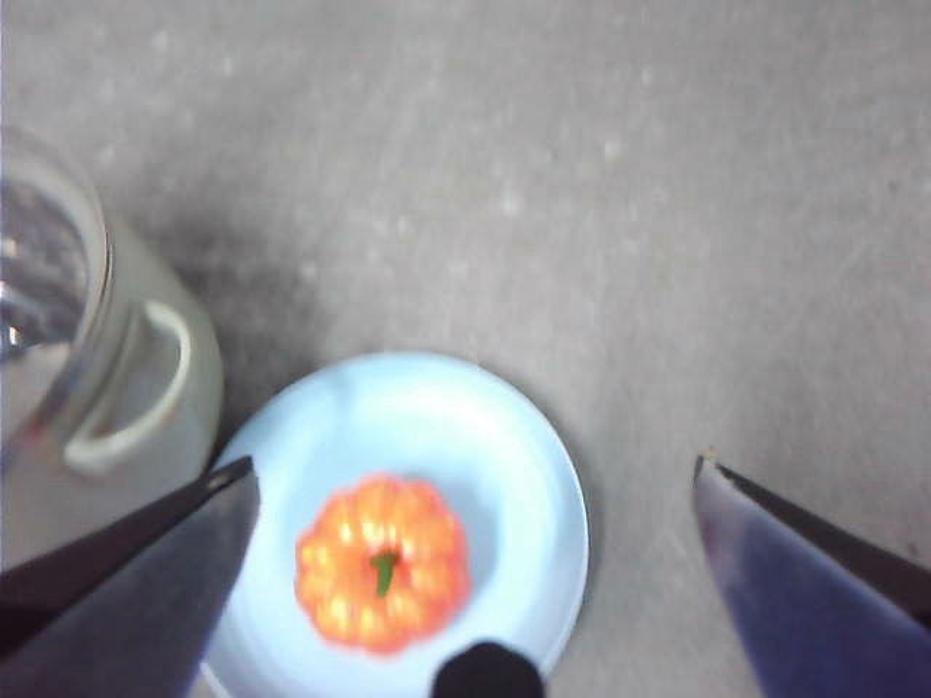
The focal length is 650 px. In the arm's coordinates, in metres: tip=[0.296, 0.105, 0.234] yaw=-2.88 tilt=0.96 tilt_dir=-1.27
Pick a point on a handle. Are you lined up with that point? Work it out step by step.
Handle: at (173, 390)
Going straight down, the gripper lands at: (496, 653)
Offset right in the image: about -0.124 m
Offset up in the image: about 0.077 m
Image right, in the arm's axes = (cos(yaw), sin(yaw)) = (cos(-2.88), sin(-2.88)) = (-0.966, -0.259)
Image up, in the arm's axes = (-sin(yaw), cos(yaw)) = (0.259, -0.966)
Move = offset right * image right + offset up * image up = -0.124 * (-0.966, -0.259) + 0.077 * (0.259, -0.966) = (0.140, -0.042) m
Target = tip + move = (0.296, 0.105) + (0.140, -0.042) = (0.436, 0.063) m
Length of the move = sqrt(0.140^2 + (-0.042)^2) = 0.146 m
Lined up (within 0.02 m)? 0.146 >= 0.02, so no
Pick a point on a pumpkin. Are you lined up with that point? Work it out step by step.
Pumpkin: at (383, 564)
Going straight down, the gripper lands at: (496, 653)
Offset right in the image: about -0.047 m
Offset up in the image: about 0.026 m
Image right, in the arm's axes = (cos(yaw), sin(yaw)) = (cos(-2.88), sin(-2.88)) = (-0.966, -0.259)
Image up, in the arm's axes = (-sin(yaw), cos(yaw)) = (0.259, -0.966)
Move = offset right * image right + offset up * image up = -0.047 * (-0.966, -0.259) + 0.026 * (0.259, -0.966) = (0.052, -0.013) m
Target = tip + move = (0.296, 0.105) + (0.052, -0.013) = (0.348, 0.092) m
Length of the move = sqrt(0.052^2 + (-0.013)^2) = 0.054 m
Lined up (within 0.02 m)? 0.054 >= 0.02, so no
